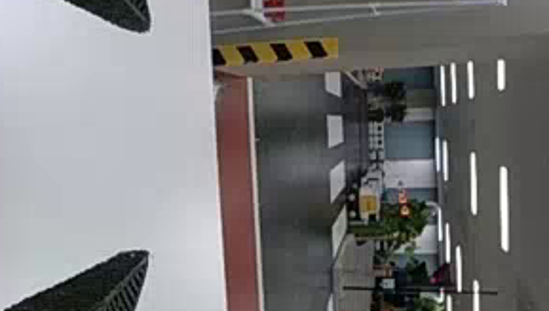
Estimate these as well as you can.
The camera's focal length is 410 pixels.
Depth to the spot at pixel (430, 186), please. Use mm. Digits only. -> 11101
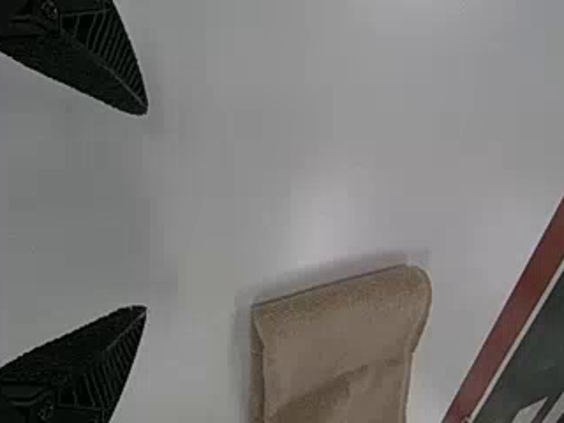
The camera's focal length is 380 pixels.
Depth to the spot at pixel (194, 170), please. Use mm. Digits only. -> 241
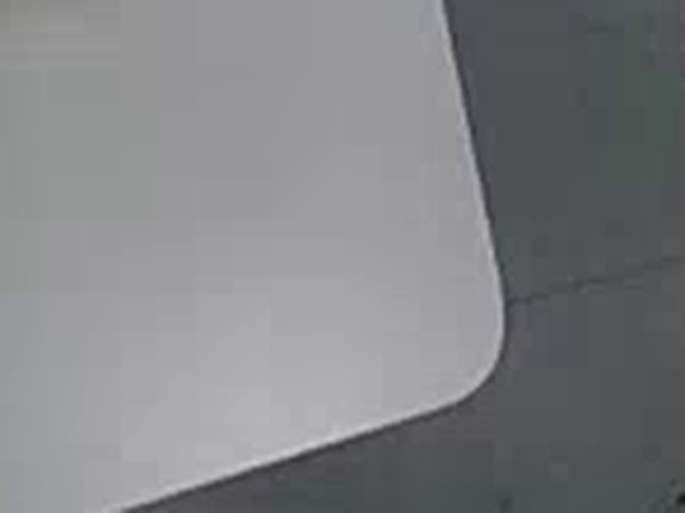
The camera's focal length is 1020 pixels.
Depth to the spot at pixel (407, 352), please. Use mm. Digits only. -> 398
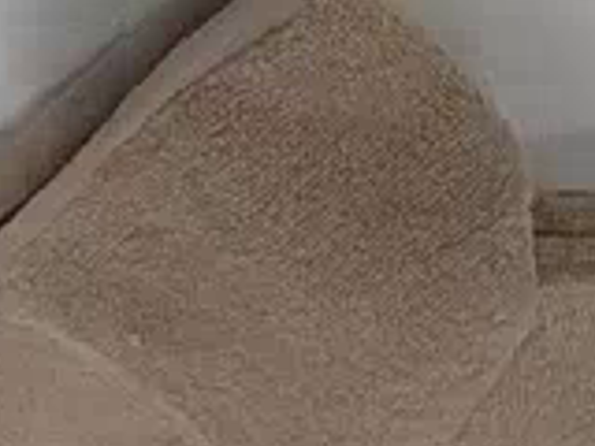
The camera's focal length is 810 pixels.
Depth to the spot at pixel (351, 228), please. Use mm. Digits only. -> 238
